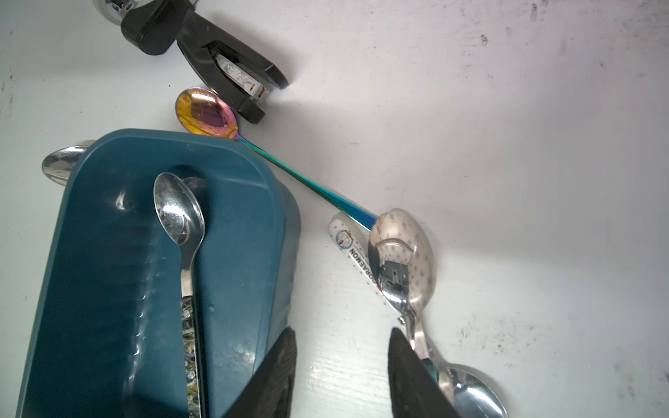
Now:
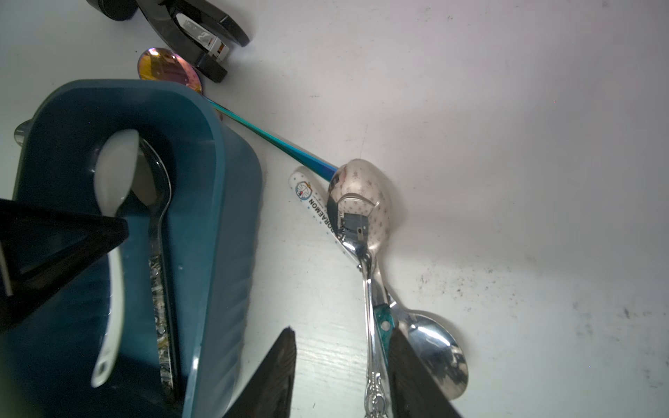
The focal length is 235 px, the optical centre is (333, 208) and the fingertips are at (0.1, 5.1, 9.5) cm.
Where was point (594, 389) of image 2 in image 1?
out of view
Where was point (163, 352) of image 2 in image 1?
[193, 398]
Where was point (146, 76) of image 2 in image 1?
[187, 118]
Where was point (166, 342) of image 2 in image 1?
[196, 388]
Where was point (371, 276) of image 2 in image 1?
[413, 329]
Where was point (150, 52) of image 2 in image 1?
[190, 94]
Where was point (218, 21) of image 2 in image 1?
[262, 69]
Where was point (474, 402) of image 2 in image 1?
out of view
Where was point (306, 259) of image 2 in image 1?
[343, 306]
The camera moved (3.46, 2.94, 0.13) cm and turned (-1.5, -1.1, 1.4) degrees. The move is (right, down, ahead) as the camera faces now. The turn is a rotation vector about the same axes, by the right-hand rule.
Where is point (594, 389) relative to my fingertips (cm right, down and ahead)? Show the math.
Same point in image 1: out of view, so can't triangulate
Depth by eye ≈ 14.3 cm
Right of the camera ≈ 16.0 cm
Down from the camera ≈ 10.4 cm
Offset = (right, down, depth) - fingertips = (16.0, 10.4, 14.3) - (0.1, 5.1, 9.5) = (15.9, 5.3, 4.8) cm
Between the fingers? no
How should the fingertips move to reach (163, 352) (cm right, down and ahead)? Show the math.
Same point in image 1: (193, 398)
Lens distortion: small
With the camera's turn undone = (193, 398) rotated by (1.5, 1.1, -1.4) degrees = (206, 389)
Disparity in x = 206 - 163 = 43 px
Pixels from centre = 206 - 333 = -127 px
Depth = (focal length × move right - pixels from centre × move ahead) / disparity = (235 × 3.46 - (-127) × 0.13) / 43 = (813.1 - (-16.51)) / 43 = 829.61 / 43 = 19.3 cm
Right of the camera ≈ -14.0 cm
Down from the camera ≈ 11.1 cm
Offset = (right, down, depth) - fingertips = (-14.0, 11.1, 19.3) - (0.1, 5.1, 9.5) = (-14.1, 6.0, 9.8) cm
Between the fingers? no
